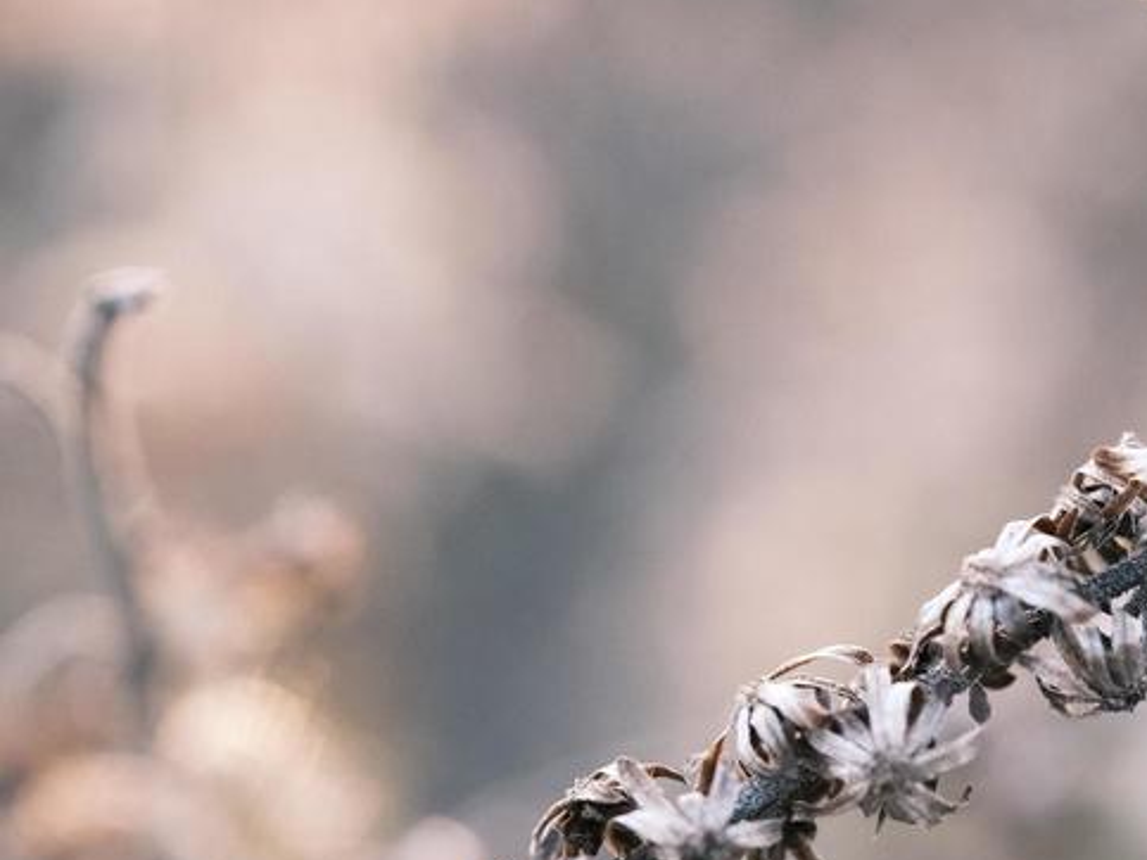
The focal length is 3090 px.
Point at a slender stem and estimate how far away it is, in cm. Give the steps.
Location: (110, 490)
Opposite edges: (96, 286), (143, 747)
Size in the image = sqrt((143 - 96)^2 + (747 - 286)^2) = 463 px
Actual size ≈ 2.8 cm
Distance from the camera = focal length * actual size / size in the image = 3090 * 2.8 / 463 = 18.7 cm
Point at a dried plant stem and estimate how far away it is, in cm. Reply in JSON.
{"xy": [730, 820], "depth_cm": 13.2}
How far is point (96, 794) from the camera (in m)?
0.208
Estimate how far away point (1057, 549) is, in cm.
13.4
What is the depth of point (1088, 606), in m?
0.132
